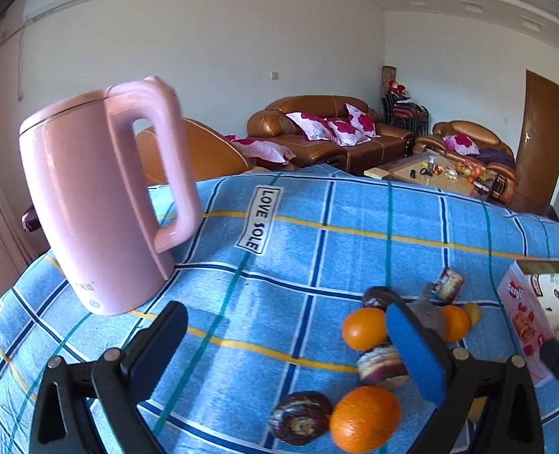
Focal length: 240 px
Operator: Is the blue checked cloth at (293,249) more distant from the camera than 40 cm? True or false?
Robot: False
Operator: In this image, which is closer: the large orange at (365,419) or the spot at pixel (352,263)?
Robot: The large orange at (365,419)
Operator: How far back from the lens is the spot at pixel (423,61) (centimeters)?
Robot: Roughly 273.4 cm
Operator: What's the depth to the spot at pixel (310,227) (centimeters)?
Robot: Roughly 27.5 cm
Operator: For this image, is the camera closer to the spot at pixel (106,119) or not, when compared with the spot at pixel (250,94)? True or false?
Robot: True
